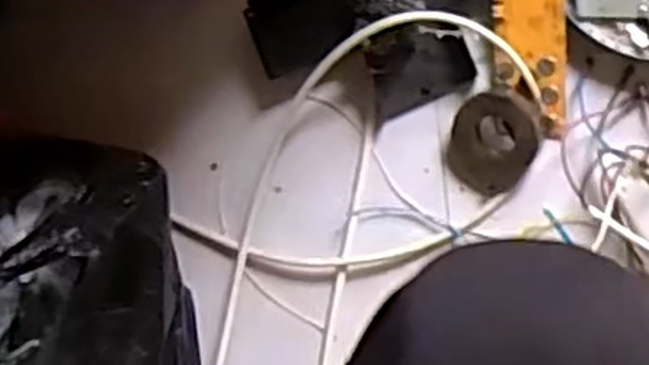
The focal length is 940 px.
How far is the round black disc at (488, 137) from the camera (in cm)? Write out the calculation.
Edge pixels: (491, 88), (491, 198)
Physical size ≈ 8.4 cm
Apparent size = 198 − 88 = 110 px
Distance from the camera = focal length × physical size ÷ apparent size = 940 × 8.4 ÷ 110 = 71.8 cm
